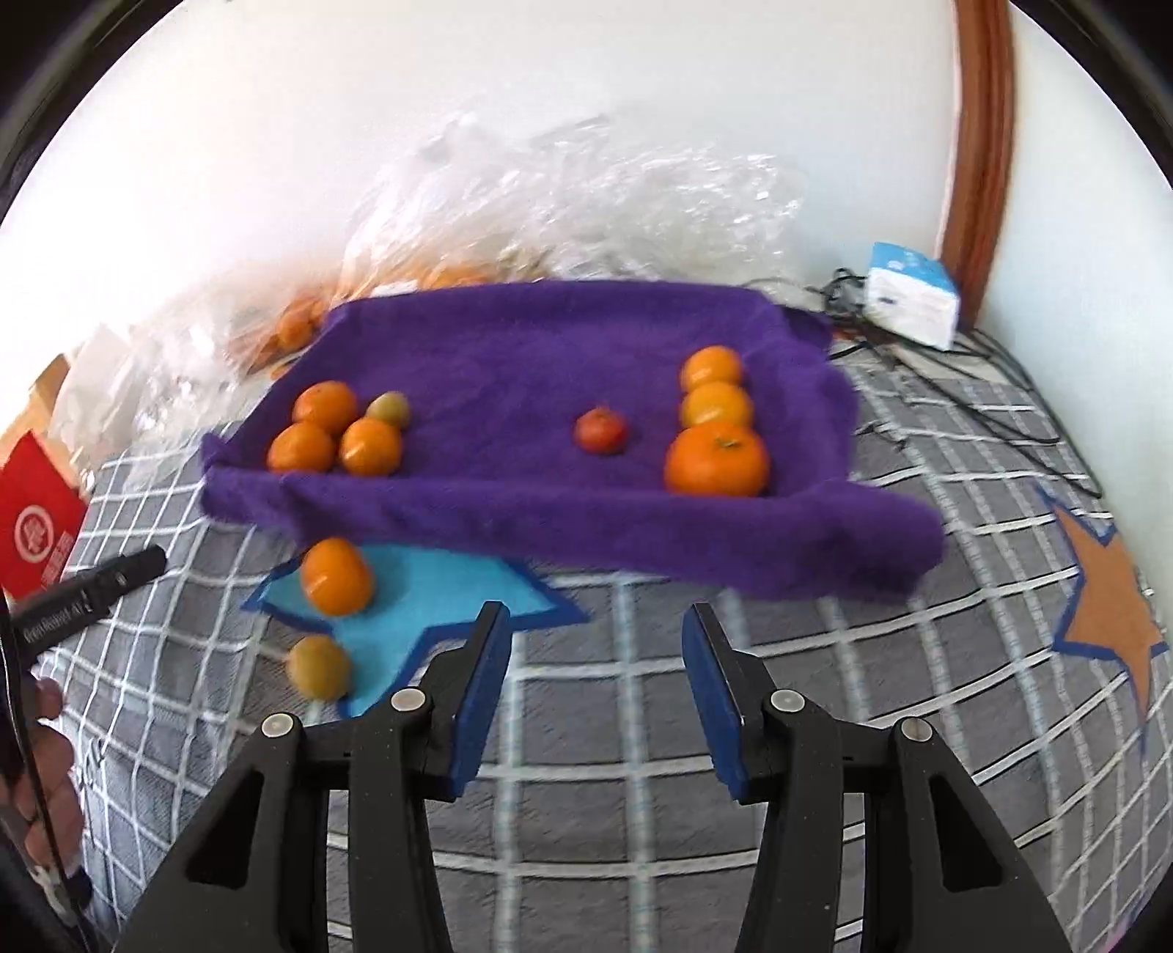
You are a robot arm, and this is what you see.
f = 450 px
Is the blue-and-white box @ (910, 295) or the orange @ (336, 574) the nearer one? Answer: orange
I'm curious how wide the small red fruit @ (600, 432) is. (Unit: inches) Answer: 1.0
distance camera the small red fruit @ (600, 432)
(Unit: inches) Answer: 8.5
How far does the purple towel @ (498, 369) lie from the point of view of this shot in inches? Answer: 11.2
